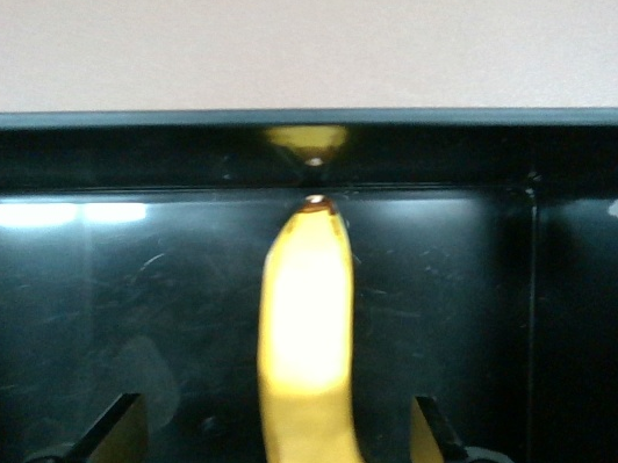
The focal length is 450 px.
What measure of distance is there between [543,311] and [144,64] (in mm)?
210

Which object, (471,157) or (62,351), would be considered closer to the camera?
(471,157)

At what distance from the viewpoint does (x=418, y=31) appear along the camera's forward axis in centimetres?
20.3

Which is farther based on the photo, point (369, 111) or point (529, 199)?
point (529, 199)

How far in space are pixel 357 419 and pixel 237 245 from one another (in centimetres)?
9.8

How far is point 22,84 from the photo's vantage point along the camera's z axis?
0.198m

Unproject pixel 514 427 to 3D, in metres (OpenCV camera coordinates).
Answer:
(0.097, 0.093, 0.208)

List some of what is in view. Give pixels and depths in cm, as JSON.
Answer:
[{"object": "banana", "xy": [304, 339], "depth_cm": 16.7}, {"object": "tray floor", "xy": [72, 315], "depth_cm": 20.1}]

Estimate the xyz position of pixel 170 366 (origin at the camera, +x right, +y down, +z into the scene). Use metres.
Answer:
(-0.064, 0.062, 0.203)

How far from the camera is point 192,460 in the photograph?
0.667ft

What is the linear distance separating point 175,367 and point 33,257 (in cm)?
8.1

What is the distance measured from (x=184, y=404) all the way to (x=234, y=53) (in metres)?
0.160

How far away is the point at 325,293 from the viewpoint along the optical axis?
0.550 ft

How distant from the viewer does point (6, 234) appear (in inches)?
7.84

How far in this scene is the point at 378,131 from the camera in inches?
4.42

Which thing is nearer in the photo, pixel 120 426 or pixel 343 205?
pixel 120 426

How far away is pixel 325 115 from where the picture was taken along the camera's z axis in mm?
104

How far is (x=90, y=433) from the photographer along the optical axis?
0.120m
